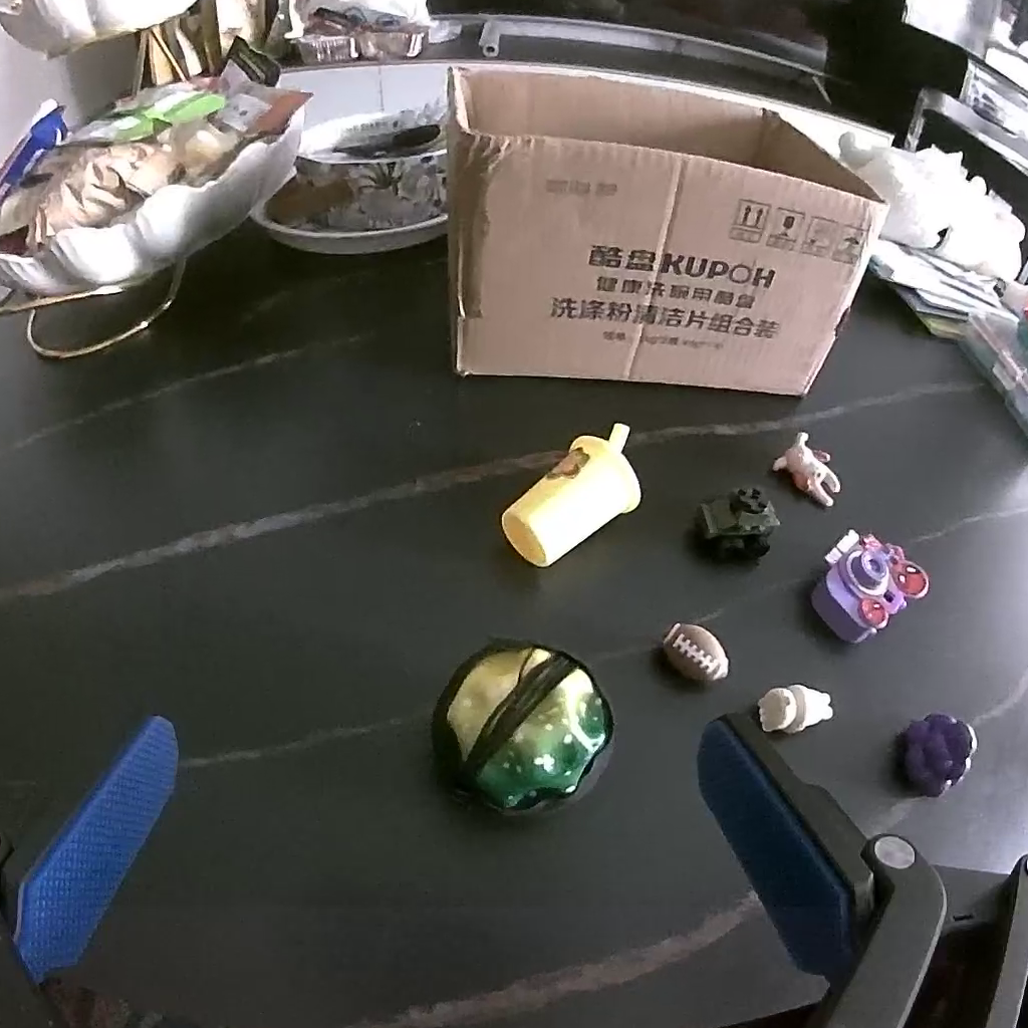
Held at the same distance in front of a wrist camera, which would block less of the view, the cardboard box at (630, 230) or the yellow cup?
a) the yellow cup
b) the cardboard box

a

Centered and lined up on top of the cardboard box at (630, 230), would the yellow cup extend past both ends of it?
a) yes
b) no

b

